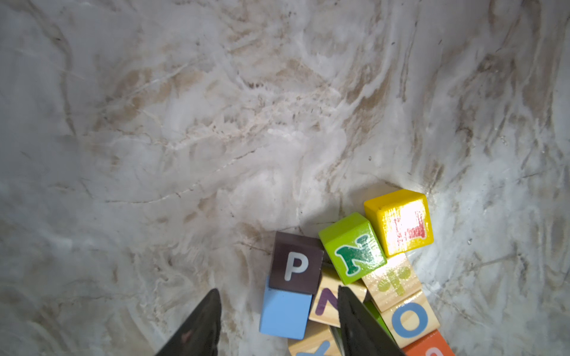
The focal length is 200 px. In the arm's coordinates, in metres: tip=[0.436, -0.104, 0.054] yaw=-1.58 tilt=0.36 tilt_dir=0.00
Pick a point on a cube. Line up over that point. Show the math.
Cube: at (297, 251)
Where the gripper would land: (281, 268)
Offset right in the image ≈ 0.010 m
Offset up in the image ≈ 0.010 m
Image right, in the arm's axes = (cos(yaw), sin(yaw)) = (cos(-1.58), sin(-1.58)) = (-0.009, -1.000)
Image up, in the arm's axes = (-sin(yaw), cos(yaw)) = (1.000, -0.009)
Move = offset right × image right + offset up × image up = 0.010 × (-0.009, -1.000) + 0.010 × (1.000, -0.009) = (0.010, -0.010) m
Target = tip + move = (0.436, -0.104) + (0.010, -0.010) = (0.446, -0.114) m
Length of the move = √(0.010² + (-0.010)²) = 0.014 m
Already lined up (within 0.02 m)? 0.014 < 0.02, so yes
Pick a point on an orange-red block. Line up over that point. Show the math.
Orange-red block: at (432, 345)
Where the gripper would land: (281, 268)
Offset right in the image ≈ 0.098 m
Offset up in the image ≈ -0.052 m
Image right, in the arm's axes = (cos(yaw), sin(yaw)) = (cos(-1.58), sin(-1.58)) = (-0.009, -1.000)
Image up, in the arm's axes = (-sin(yaw), cos(yaw)) = (1.000, -0.009)
Move = offset right × image right + offset up × image up = 0.098 × (-0.009, -1.000) + (-0.052) × (1.000, -0.009) = (-0.053, -0.098) m
Target = tip + move = (0.436, -0.104) + (-0.053, -0.098) = (0.383, -0.202) m
Length of the move = √((-0.053)² + (-0.098)²) = 0.111 m
Already lined up (within 0.02 m)? 0.111 ≥ 0.02, so no
